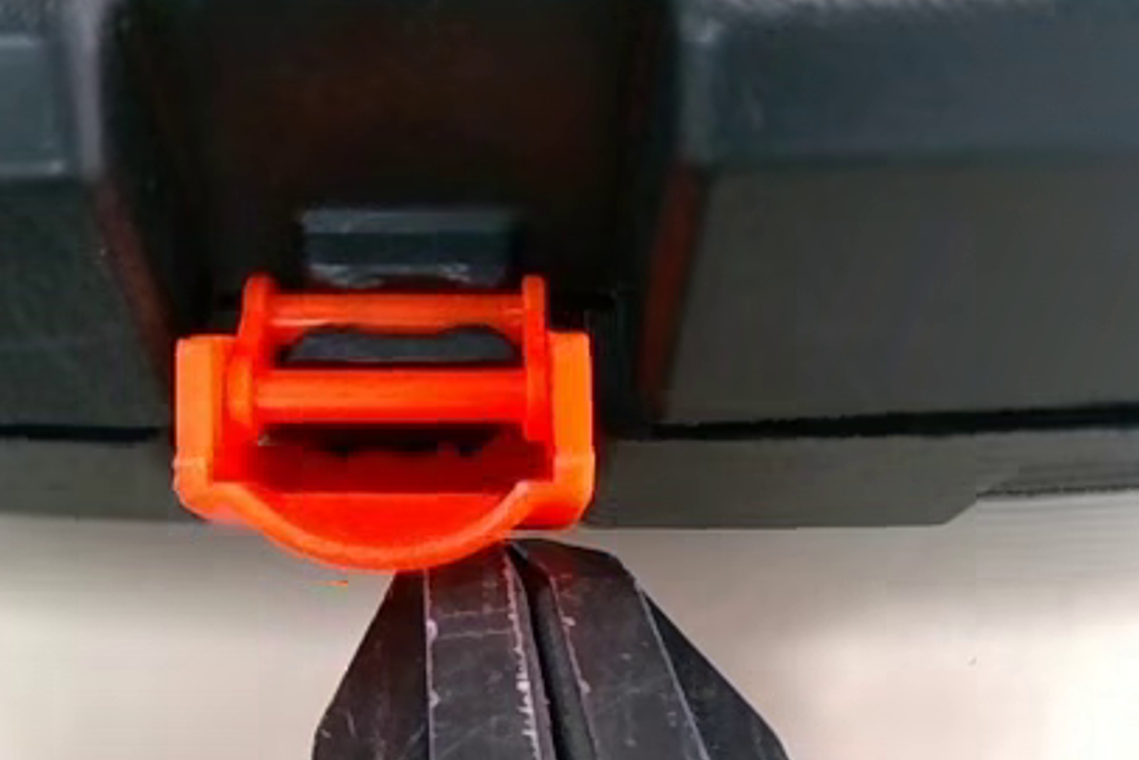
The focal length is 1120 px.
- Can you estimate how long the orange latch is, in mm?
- around 27 mm
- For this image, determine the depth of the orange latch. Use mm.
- around 79 mm
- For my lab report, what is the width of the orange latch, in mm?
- around 19 mm
